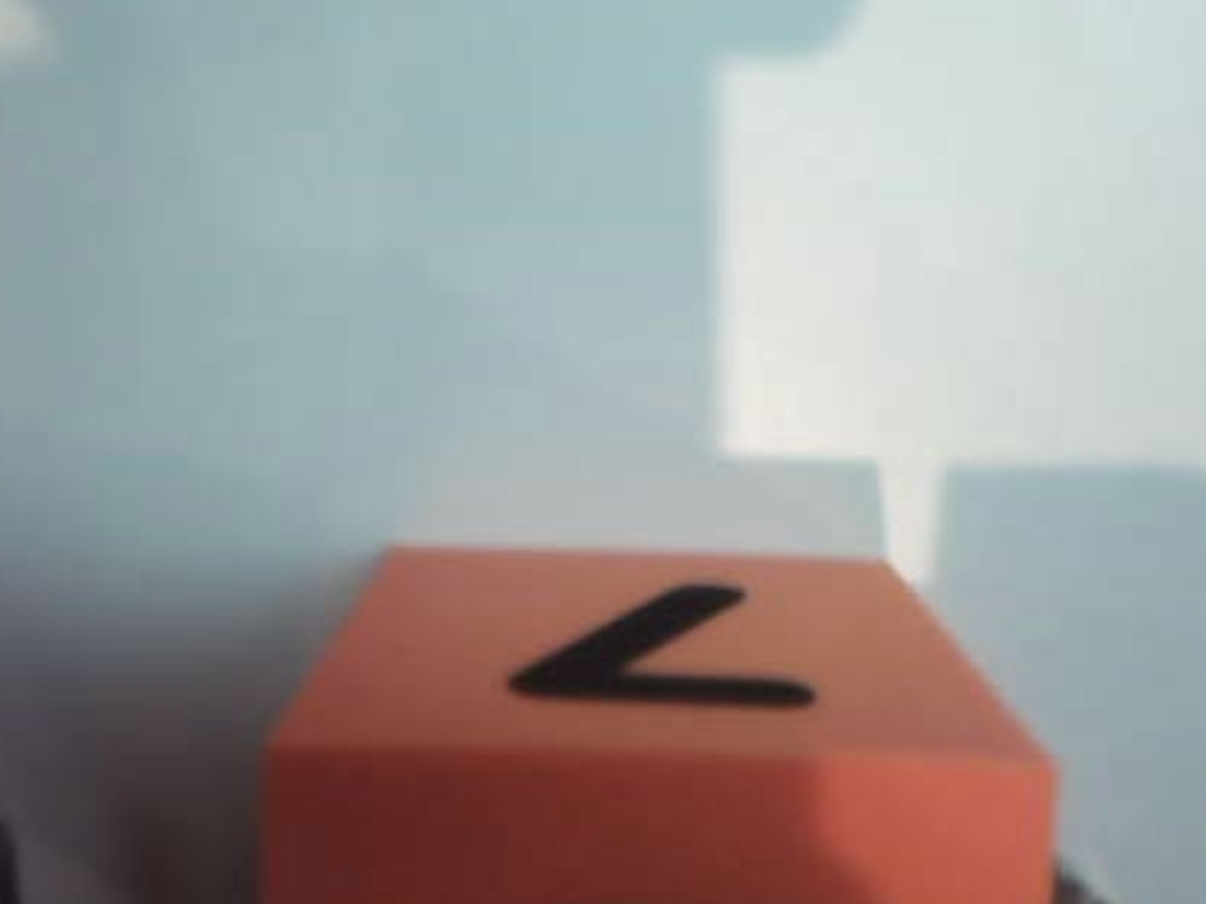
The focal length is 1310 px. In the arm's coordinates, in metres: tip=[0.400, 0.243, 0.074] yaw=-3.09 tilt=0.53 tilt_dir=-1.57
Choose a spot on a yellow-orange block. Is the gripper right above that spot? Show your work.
Yellow-orange block: pixel (585, 787)
Going straight down, the gripper lands at: (495, 845)
Offset right in the picture ≈ 0.007 m
Offset up in the picture ≈ 0.010 m
Picture right, in the arm's axes = (cos(yaw), sin(yaw)) = (cos(-3.09), sin(-3.09)) = (-0.999, -0.052)
Picture up, in the arm's axes = (-sin(yaw), cos(yaw)) = (0.052, -0.999)
Move = offset right * picture right + offset up * picture up = 0.007 * (-0.999, -0.052) + 0.010 * (0.052, -0.999) = (-0.006, -0.010) m
Target = tip + move = (0.400, 0.243) + (-0.006, -0.010) = (0.394, 0.233) m
Length of the move = sqrt((-0.006)^2 + (-0.010)^2) = 0.012 m
Lined up (within 0.02 m)? 0.012 < 0.02, so yes
